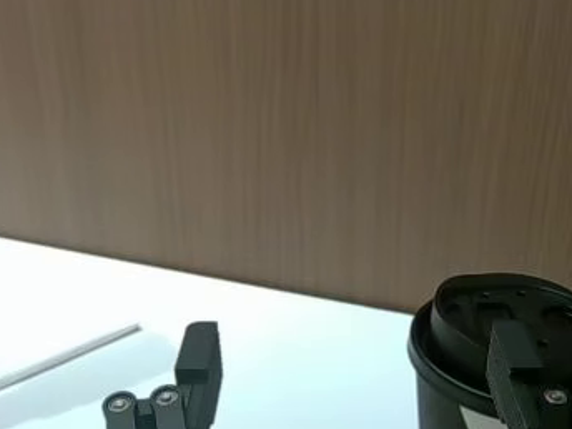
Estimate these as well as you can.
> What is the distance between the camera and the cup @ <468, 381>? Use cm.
About 25.9 cm.
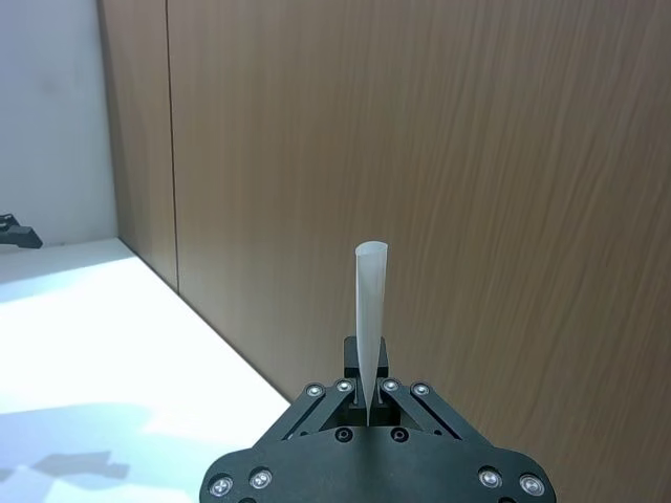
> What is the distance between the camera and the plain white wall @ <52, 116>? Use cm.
About 84.9 cm.
